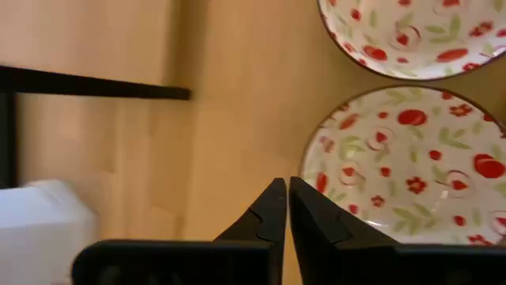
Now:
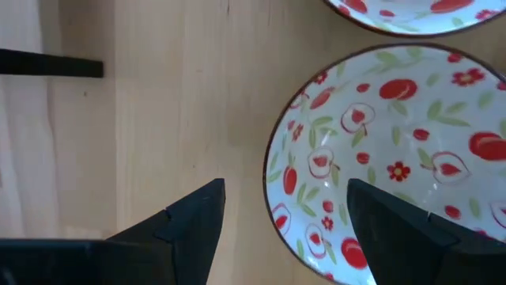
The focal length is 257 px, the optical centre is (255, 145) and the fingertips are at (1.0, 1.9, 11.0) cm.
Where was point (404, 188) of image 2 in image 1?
[420, 199]
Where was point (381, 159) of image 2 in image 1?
[401, 174]
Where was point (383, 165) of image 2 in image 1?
[403, 179]
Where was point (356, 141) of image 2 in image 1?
[380, 157]
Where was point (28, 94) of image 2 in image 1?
[139, 112]
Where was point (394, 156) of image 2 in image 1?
[412, 172]
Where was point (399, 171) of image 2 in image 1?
[417, 185]
